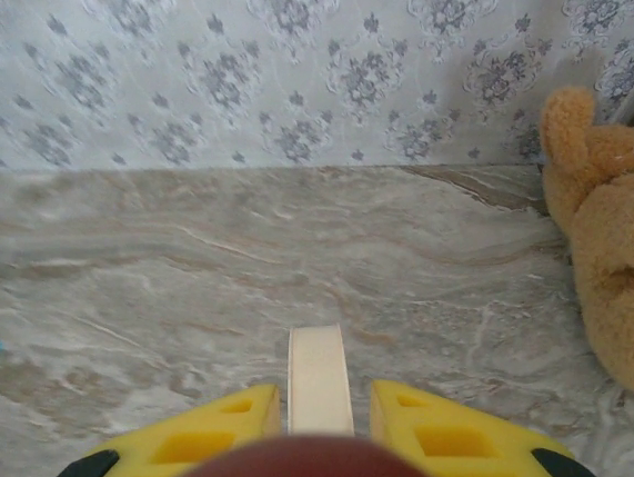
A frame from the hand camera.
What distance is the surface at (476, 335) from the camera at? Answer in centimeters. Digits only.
32.8

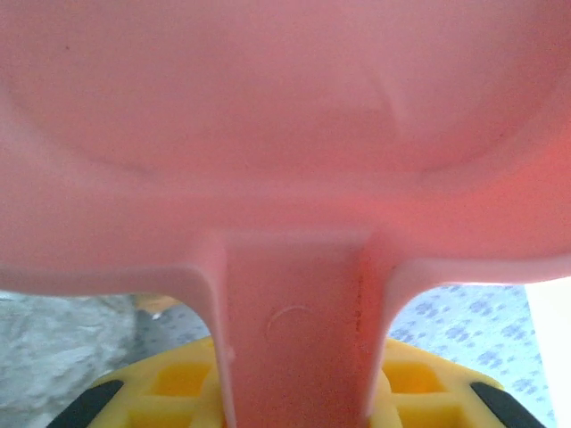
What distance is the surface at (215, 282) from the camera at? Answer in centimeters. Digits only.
5.2

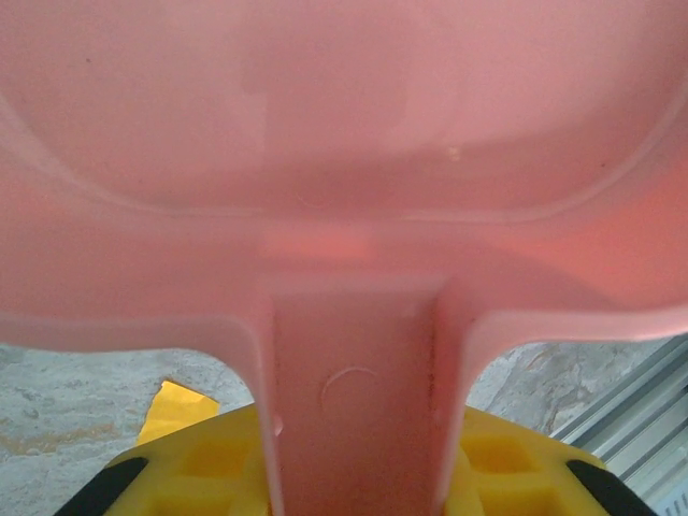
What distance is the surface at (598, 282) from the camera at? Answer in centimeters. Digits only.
5.9

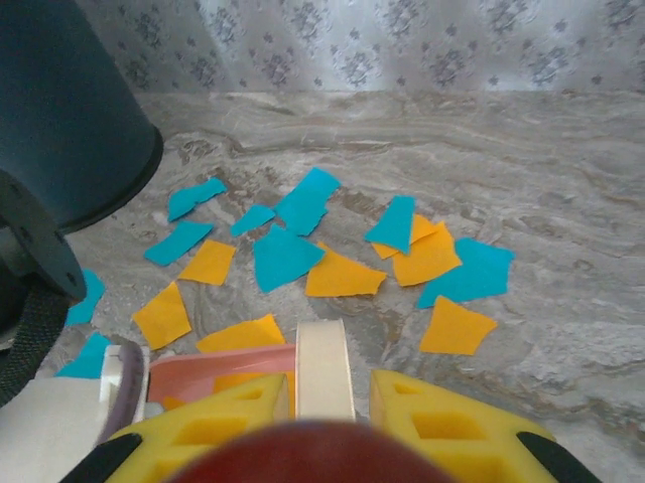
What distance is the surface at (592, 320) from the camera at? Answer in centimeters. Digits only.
31.3

